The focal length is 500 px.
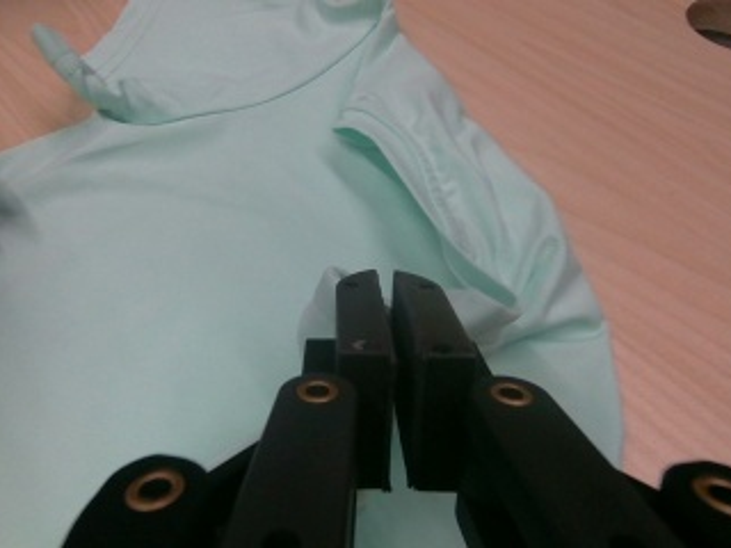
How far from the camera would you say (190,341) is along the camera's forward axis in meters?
0.154

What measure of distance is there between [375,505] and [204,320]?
7.7 cm

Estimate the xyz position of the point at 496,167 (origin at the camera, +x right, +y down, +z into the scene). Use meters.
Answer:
(0.051, -0.042, 0.199)

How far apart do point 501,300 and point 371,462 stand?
98mm

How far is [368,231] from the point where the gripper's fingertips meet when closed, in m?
0.070

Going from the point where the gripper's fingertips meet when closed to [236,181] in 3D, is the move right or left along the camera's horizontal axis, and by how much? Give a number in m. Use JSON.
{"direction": "left", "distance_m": 0.052}

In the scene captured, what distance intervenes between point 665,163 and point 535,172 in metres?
0.053

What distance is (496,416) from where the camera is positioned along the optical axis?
66 millimetres

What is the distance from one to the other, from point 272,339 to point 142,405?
0.140ft

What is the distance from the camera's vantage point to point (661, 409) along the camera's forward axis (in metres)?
0.149

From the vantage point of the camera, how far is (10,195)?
0.595 feet

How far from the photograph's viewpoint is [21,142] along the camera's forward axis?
0.659ft

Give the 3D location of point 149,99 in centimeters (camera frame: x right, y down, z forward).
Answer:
(-9.4, -7.6, 21.0)

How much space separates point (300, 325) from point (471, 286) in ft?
0.191

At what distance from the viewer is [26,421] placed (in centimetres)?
13.8

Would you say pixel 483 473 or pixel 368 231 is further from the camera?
pixel 368 231

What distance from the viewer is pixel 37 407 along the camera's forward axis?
0.141 m

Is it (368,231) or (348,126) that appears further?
(348,126)

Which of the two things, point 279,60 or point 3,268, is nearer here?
point 3,268

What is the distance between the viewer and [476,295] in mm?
156

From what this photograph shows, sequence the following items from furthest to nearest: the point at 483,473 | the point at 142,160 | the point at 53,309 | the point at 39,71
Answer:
the point at 39,71
the point at 142,160
the point at 53,309
the point at 483,473

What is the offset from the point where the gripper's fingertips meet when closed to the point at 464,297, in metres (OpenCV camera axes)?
(0.028, 0.001, 0.042)

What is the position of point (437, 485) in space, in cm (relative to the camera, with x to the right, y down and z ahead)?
(1.1, 3.2, 7.6)

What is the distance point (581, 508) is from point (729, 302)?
0.155m

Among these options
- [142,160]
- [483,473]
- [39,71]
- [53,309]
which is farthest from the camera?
[39,71]

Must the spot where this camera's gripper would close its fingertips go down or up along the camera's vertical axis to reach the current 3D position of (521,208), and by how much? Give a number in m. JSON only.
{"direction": "up", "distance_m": 0.031}

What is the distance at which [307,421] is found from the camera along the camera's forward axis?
0.208 feet
